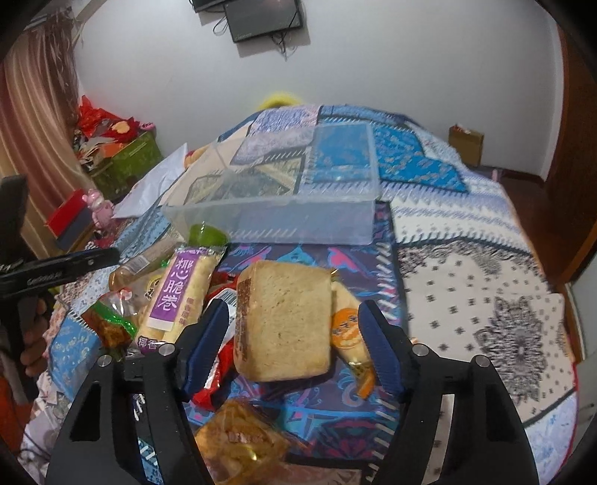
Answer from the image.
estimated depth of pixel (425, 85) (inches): 35.9
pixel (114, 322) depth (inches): 5.9
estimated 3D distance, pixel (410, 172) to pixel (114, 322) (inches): 16.2
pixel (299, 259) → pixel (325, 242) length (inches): 1.4
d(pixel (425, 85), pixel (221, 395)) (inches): 60.3
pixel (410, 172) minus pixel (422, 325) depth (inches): 6.1
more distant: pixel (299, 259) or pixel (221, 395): pixel (299, 259)
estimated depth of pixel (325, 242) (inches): 9.7
